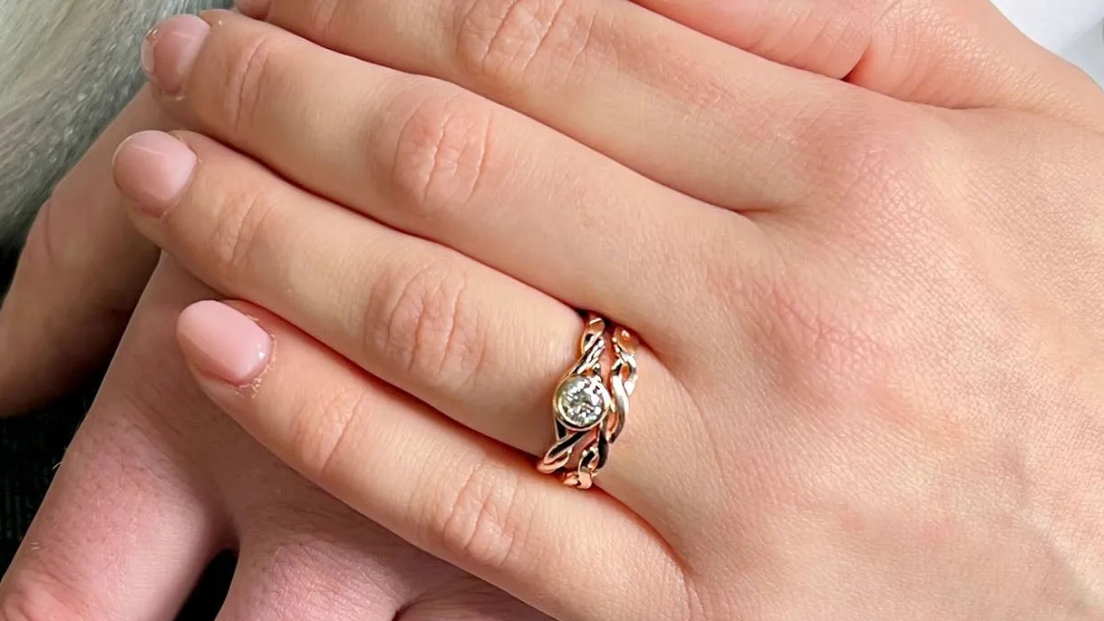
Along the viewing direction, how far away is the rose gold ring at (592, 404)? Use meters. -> Roughly 0.292m.
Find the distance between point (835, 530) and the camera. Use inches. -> Roughly 11.7in.
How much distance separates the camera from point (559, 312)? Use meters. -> Roughly 0.297m.
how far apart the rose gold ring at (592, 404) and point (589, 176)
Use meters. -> Roughly 0.028m.
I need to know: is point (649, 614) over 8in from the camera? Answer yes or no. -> Yes.
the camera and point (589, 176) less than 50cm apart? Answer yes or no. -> Yes.
